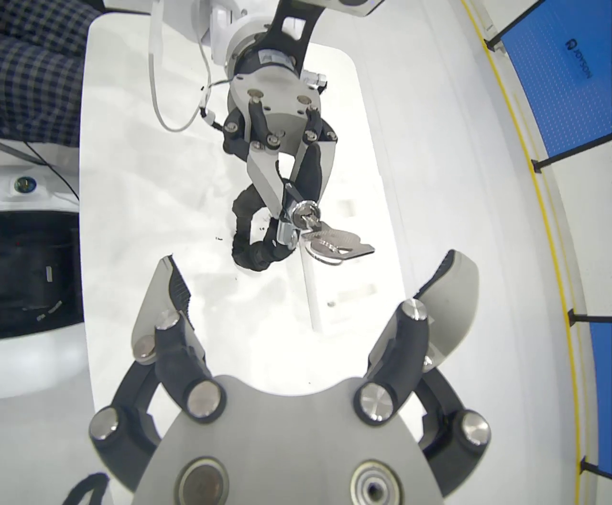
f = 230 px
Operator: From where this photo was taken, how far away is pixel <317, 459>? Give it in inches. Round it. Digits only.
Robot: 2
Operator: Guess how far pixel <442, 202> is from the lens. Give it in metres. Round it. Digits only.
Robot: 1.54
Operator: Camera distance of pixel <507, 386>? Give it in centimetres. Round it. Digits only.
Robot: 143
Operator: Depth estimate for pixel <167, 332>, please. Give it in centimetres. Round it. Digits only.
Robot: 8
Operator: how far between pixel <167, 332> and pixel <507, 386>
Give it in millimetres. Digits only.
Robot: 2244
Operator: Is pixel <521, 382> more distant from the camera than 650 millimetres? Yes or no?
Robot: Yes
